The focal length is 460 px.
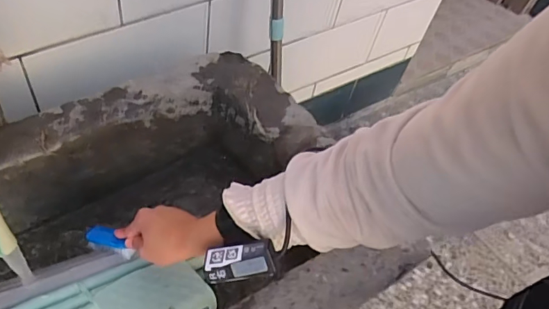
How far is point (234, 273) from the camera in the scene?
43.5 cm

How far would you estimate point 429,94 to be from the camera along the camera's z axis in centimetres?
187.4

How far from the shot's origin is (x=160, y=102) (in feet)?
2.477

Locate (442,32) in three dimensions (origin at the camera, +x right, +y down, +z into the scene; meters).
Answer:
(0.658, -0.489, 1.969)

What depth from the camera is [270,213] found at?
445 mm

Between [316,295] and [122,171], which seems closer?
[316,295]

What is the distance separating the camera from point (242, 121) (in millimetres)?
785

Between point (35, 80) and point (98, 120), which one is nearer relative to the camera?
point (98, 120)

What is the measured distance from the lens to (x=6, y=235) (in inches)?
16.05

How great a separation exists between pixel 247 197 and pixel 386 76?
1.318m

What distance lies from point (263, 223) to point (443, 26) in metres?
1.765

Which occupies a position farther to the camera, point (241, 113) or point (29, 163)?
point (241, 113)

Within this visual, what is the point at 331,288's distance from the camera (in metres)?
0.620

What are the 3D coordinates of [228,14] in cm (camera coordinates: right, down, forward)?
(-10.3, -30.4, 100.4)

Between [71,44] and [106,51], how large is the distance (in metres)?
0.072

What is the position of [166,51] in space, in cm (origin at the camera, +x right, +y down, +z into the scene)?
(-23.3, -22.1, 96.4)

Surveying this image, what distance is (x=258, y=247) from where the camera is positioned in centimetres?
43.1

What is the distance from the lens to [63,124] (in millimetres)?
685

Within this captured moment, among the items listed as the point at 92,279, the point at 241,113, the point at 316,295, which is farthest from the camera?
the point at 241,113

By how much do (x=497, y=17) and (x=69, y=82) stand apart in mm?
1807

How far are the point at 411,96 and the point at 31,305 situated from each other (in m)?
1.631

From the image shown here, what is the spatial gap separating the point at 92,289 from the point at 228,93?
0.403 meters

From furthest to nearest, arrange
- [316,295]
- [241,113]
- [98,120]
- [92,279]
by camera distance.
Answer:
[241,113], [98,120], [316,295], [92,279]
